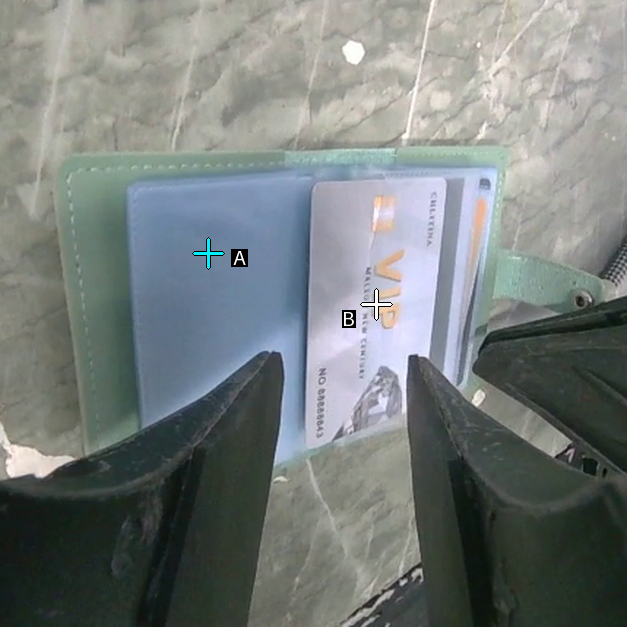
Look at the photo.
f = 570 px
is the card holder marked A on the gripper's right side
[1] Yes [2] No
2
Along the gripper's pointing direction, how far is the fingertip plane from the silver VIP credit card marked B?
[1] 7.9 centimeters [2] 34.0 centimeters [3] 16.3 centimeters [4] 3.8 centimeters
4
